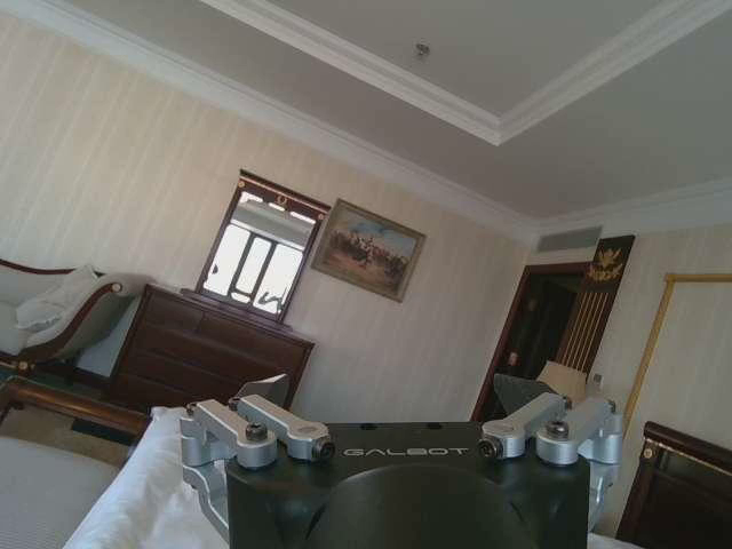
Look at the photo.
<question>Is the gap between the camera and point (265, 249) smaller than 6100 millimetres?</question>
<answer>yes</answer>
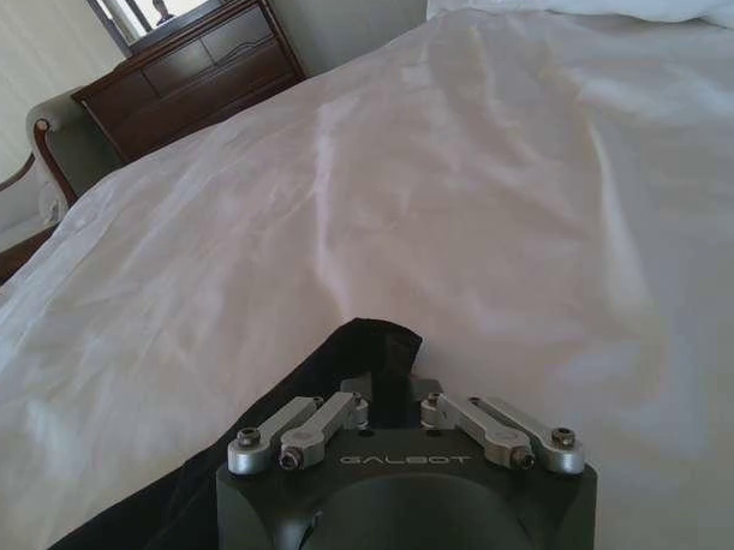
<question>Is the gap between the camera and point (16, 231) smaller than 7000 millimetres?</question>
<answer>yes</answer>
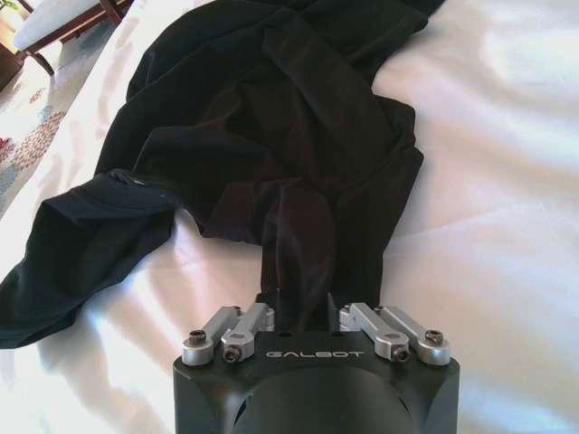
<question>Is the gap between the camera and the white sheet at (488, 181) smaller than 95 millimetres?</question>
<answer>no</answer>
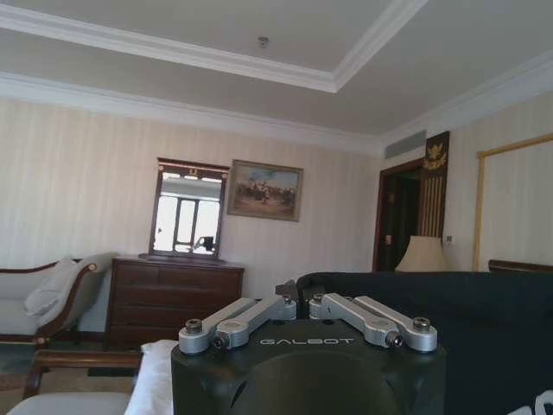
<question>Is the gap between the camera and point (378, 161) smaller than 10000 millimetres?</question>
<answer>yes</answer>
